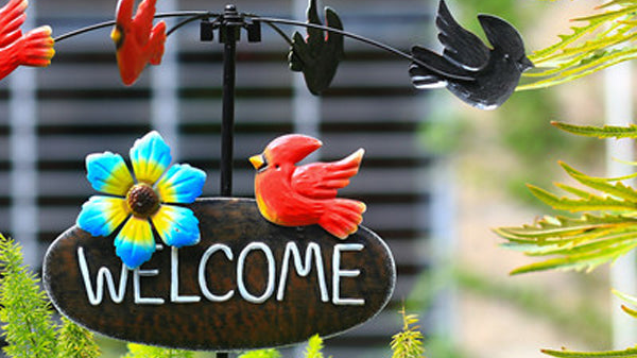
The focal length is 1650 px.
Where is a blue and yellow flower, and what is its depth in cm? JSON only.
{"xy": [141, 200], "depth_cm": 127.9}
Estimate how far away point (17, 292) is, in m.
1.30
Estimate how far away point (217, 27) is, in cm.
132.1
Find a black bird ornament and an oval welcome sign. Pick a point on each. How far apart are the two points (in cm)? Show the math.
Black bird ornament: pixel (471, 61), depth: about 134.5 cm
Oval welcome sign: pixel (222, 284), depth: about 129.4 cm
Offset across the image: about 27.3 cm
Depth offset = 134.5 - 129.4 = 5.1 cm
Distance = sqrt(offset across the image^2 + depth offset^2) = sqrt(27.3^2 + 5.1^2) = 27.8 cm
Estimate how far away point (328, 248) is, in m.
1.29
